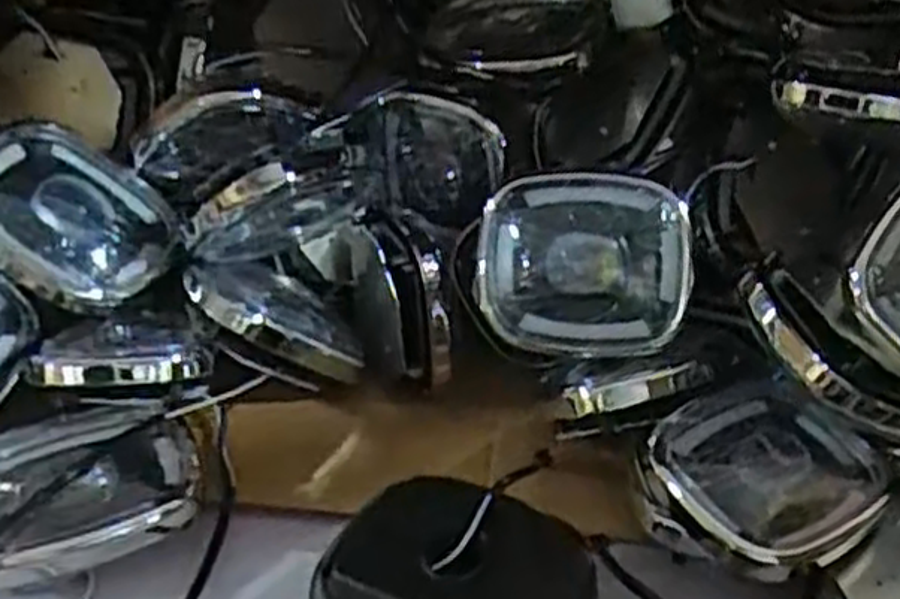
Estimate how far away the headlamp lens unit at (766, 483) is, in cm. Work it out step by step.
Endpoints: (683, 406), (867, 531)
Real size ~ 11.0 cm
Apparent size = sqrt((867 - 683)**2 + (531 - 406)**2) = 222 px
Focal length ~ 1020 px
Distance from the camera = focal length * real size / apparent size = 1020 * 11.0 / 222 = 50.5 cm
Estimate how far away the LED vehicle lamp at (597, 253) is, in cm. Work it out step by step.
Endpoints: (475, 267), (692, 267)
Real size ~ 12.0 cm
Apparent size = 692 - 475 = 217 px
Distance from the camera = focal length * real size / apparent size = 1020 * 12.0 / 217 = 56.4 cm
